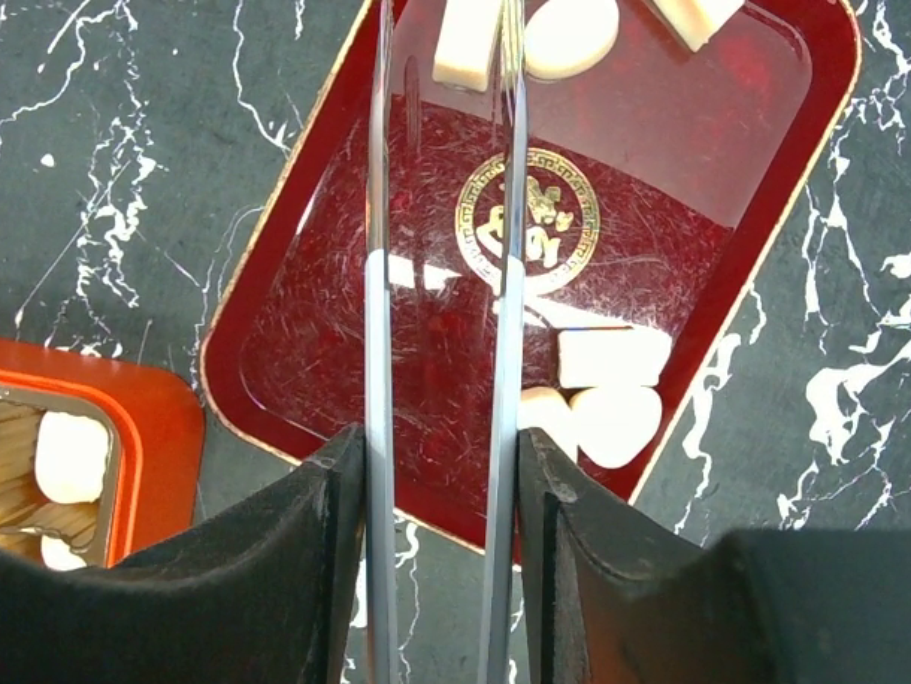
Question: Relative to the gripper, how far over to the left or right is the orange compartmented box seen at column 23, row 447 (cm)? Use a full sentence.
Answer: To be in line with the orange compartmented box seen at column 23, row 447, the fingertips should slide 14.5 centimetres left.

Question: The orange compartmented box seen at column 23, row 447: how far in front of the fingers, along the direction the hand points (cm)? Use a full sentence.
Answer: The forward distance from the fingertips along the gripper's axis to the orange compartmented box seen at column 23, row 447 is 3.8 centimetres.

Question: Is the dark red tray seen at column 677, row 138 on the left or right of the gripper as seen in the photo? Use a full sentence.
Answer: To center on the dark red tray seen at column 677, row 138, the arm must translate right.

